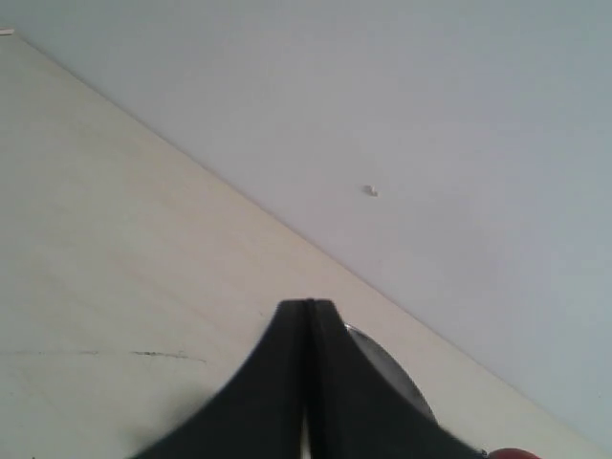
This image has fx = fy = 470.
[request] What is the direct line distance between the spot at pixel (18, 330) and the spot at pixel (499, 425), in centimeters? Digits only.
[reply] 59.2
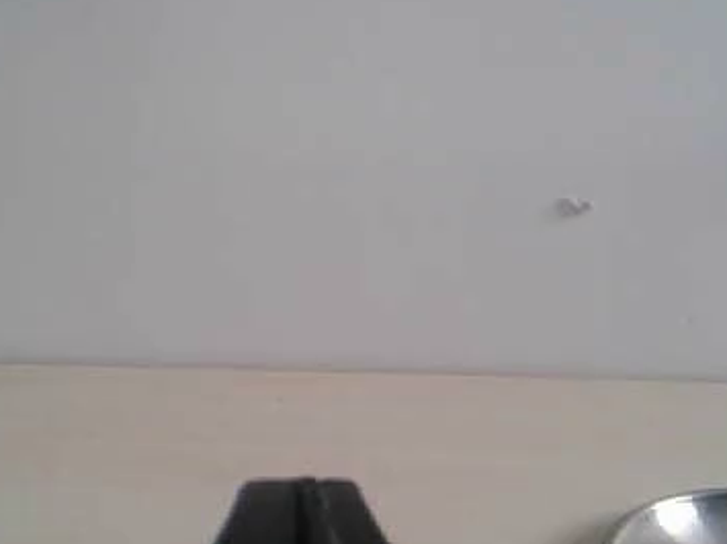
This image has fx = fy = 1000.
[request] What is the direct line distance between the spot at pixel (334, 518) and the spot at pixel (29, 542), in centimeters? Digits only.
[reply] 44.3
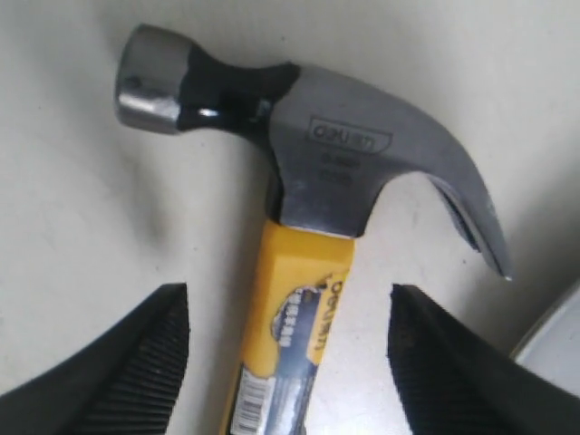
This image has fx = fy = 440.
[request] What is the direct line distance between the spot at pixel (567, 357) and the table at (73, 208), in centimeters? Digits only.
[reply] 17.1
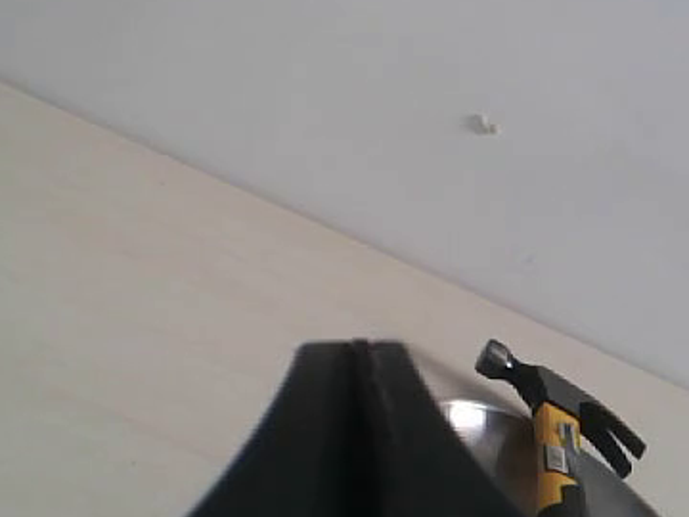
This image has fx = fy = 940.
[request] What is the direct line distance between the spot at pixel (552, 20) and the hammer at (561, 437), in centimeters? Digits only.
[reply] 26.2
